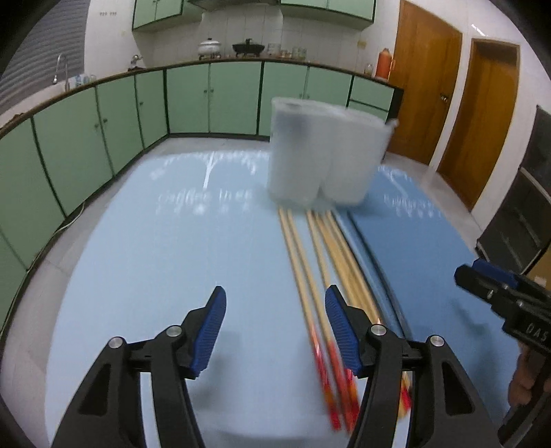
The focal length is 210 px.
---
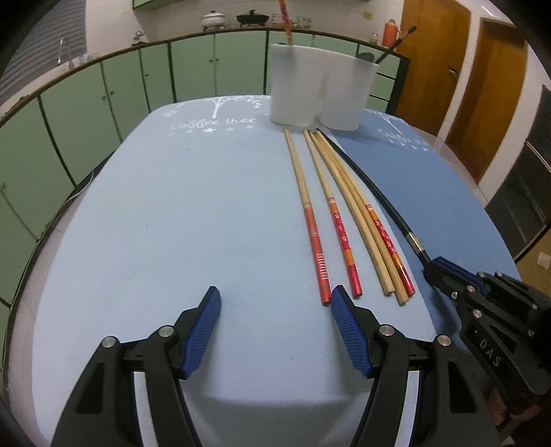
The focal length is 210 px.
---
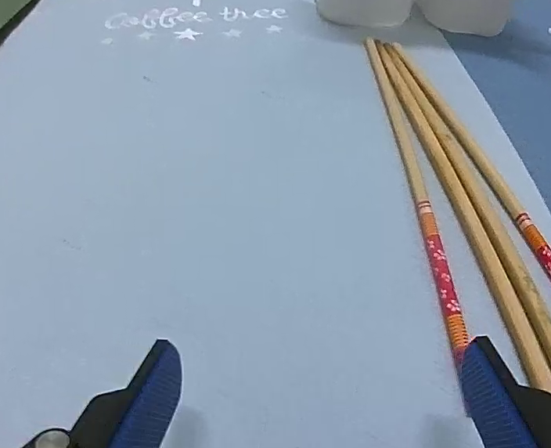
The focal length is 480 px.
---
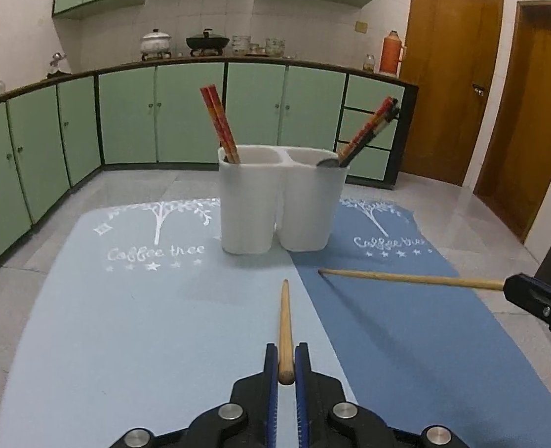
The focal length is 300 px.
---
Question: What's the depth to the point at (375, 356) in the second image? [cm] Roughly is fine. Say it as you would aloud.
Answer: six centimetres

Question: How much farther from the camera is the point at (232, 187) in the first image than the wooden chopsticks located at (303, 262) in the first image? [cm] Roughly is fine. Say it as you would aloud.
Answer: eight centimetres

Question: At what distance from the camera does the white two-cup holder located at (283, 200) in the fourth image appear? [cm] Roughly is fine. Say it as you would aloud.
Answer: thirty-six centimetres

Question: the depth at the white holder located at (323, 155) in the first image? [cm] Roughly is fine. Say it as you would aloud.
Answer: twenty-three centimetres

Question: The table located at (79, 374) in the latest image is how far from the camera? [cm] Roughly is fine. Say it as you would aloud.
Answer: twenty-one centimetres

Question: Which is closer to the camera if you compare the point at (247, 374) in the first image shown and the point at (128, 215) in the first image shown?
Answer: the point at (247, 374) in the first image shown

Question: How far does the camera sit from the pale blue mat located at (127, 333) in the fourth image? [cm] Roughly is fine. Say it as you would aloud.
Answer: twenty-five centimetres

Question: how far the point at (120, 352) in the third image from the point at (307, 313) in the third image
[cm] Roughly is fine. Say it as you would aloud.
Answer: seven centimetres

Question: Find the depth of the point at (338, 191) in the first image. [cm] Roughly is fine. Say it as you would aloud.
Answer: twenty-seven centimetres

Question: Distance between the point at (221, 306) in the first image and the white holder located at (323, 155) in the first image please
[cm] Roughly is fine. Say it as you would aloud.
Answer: twenty centimetres

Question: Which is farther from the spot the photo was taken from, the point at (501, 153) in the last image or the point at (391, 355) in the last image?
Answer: the point at (501, 153) in the last image

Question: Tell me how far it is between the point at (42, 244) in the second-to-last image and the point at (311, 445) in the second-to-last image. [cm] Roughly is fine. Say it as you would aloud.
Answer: thirteen centimetres

